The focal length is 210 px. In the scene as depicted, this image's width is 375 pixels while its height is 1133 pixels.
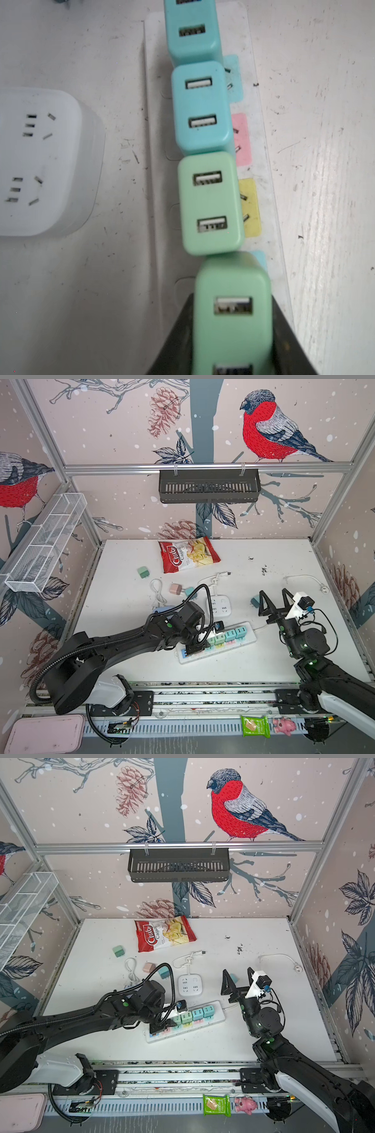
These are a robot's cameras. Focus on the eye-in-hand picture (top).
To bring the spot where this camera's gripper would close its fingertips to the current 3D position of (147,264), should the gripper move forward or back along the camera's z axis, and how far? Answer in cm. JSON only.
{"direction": "forward", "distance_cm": 7.4}

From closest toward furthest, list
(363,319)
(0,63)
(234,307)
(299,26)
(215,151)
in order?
(234,307) < (215,151) < (363,319) < (299,26) < (0,63)

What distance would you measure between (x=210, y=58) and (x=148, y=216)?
11.4cm

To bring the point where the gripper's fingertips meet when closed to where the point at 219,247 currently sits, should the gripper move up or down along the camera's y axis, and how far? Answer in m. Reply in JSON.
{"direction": "up", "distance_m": 0.027}

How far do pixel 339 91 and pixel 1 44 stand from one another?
304 millimetres

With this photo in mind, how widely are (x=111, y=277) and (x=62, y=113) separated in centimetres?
11.5

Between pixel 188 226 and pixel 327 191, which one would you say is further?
pixel 327 191

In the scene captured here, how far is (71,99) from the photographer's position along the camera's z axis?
6.59 inches

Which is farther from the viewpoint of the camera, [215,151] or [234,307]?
[215,151]

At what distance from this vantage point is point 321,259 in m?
0.14

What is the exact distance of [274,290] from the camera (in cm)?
11.7

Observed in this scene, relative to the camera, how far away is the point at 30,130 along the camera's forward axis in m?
0.17

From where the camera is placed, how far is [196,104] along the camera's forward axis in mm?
94

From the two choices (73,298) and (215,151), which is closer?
(215,151)

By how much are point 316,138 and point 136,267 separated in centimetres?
16.7

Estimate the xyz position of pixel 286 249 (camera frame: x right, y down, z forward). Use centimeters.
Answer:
(7.3, 4.2, 14.5)

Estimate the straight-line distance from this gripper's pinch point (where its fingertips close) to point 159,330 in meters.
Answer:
0.09

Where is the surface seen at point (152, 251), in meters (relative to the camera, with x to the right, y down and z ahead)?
(-0.024, 0.044, 0.168)

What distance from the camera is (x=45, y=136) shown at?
16.6 centimetres

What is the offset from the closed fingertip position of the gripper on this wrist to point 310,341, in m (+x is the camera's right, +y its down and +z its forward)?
(0.066, 0.051, 0.040)

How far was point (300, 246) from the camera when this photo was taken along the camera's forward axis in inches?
5.61

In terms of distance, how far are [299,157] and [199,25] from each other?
110mm

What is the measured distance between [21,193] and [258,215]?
0.505ft

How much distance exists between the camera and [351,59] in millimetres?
153

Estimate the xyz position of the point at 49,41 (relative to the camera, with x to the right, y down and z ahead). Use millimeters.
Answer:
(-122, -124, 219)

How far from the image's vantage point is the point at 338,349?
0.13 metres

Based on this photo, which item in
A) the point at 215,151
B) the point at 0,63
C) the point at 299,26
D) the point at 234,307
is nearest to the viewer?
the point at 234,307
